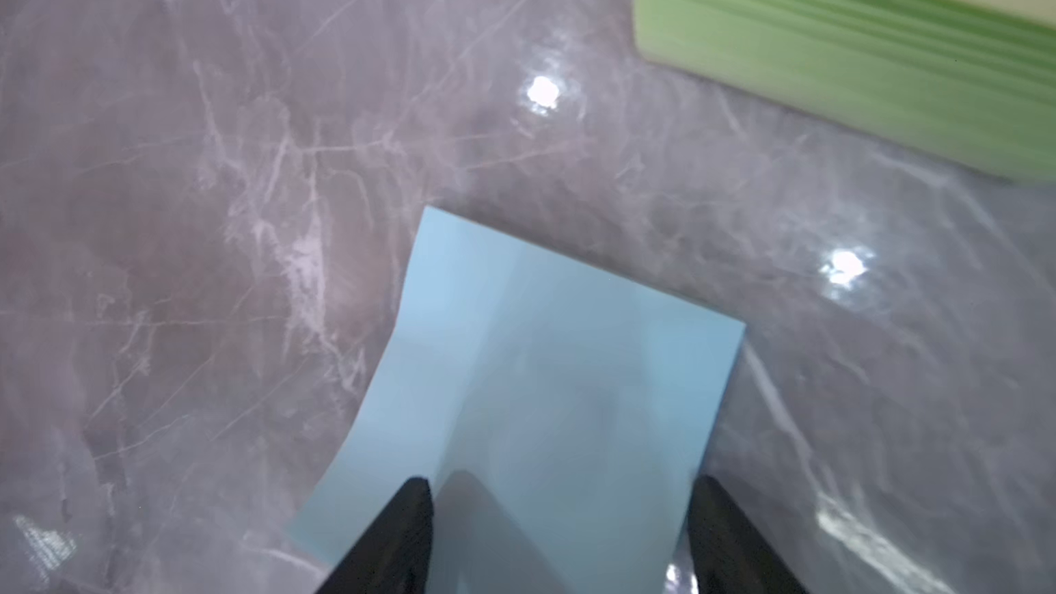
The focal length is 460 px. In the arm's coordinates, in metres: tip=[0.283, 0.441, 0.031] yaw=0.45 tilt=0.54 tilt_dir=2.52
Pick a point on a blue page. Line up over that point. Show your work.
Blue page: at (543, 350)
Going straight down, the gripper lands at: (581, 469)
Error right in the image ≈ -0.008 m
Error up in the image ≈ 0.027 m
Image right, in the arm's axes = (cos(yaw), sin(yaw)) = (cos(0.45), sin(0.45)) = (0.900, 0.435)
Image up, in the arm's axes = (-sin(yaw), cos(yaw)) = (-0.435, 0.900)
Move = error right * image right + error up * image up = -0.008 * (0.900, 0.435) + 0.027 * (-0.435, 0.900) = (-0.019, 0.021) m
New position = tip + move = (0.283, 0.441) + (-0.019, 0.021) = (0.264, 0.462) m
Distance to move = sqrt((-0.019)^2 + 0.021^2) = 0.028 m
Lined up before moving (within 0.02 m)? 0.028 >= 0.02, so no
